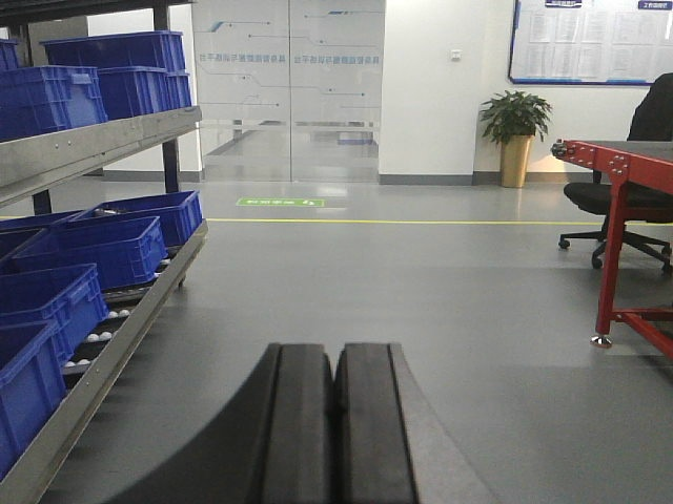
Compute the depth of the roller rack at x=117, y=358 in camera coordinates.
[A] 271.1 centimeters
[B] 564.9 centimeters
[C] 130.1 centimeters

[C] 130.1 centimeters

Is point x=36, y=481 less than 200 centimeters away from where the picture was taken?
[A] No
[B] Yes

[B] Yes

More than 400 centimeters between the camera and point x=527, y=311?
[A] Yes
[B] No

[B] No

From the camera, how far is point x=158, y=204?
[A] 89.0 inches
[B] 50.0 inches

[A] 89.0 inches

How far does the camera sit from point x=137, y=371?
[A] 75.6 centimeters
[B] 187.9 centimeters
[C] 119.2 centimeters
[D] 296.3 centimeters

[B] 187.9 centimeters

